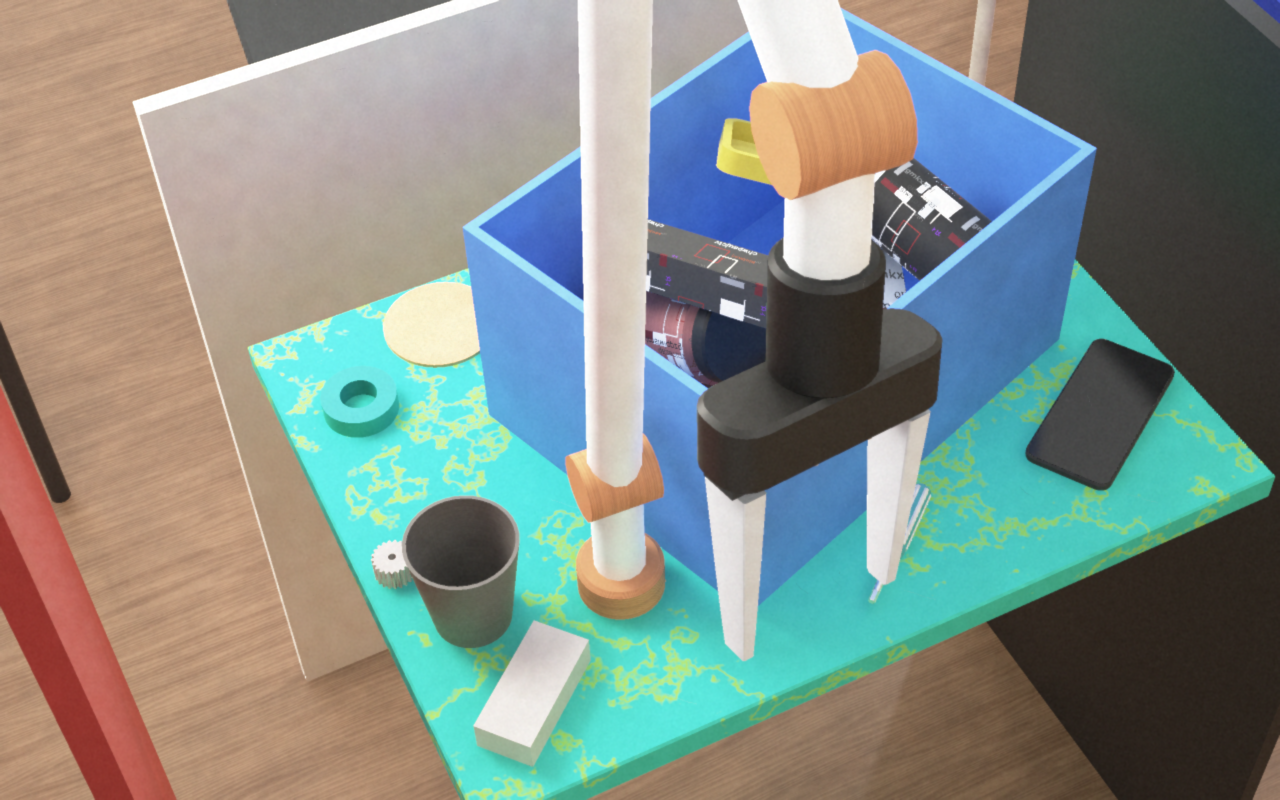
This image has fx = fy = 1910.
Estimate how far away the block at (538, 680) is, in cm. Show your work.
Actual size ≈ 10.5 cm
Edges: (499, 753), (565, 632)
Size in the image = √((565 - 499)² + (753 - 632)²) = 138 px
Depth = focal length × actual size / size in the image = 1910 × 10.5 / 138 = 145.3 cm
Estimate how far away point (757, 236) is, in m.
1.76
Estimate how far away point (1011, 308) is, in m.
1.55
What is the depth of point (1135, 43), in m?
1.72
